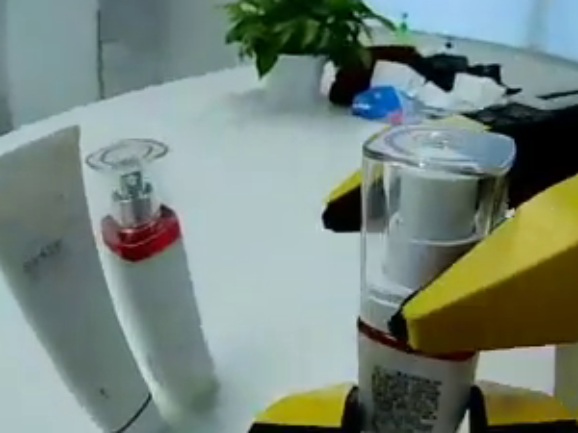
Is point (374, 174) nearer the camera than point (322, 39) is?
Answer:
Yep.
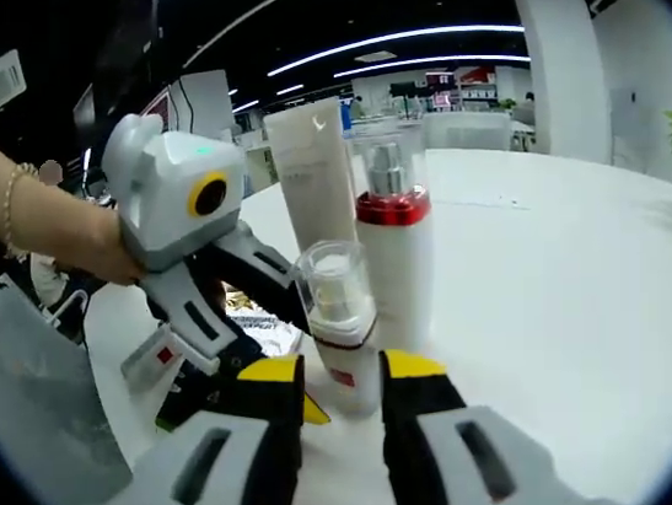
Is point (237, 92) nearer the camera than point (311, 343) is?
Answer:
Nope.
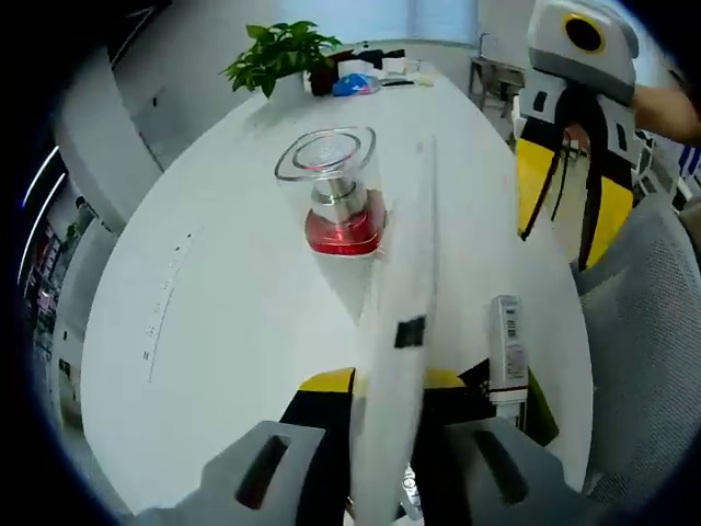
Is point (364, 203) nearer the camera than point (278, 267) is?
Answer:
Yep.
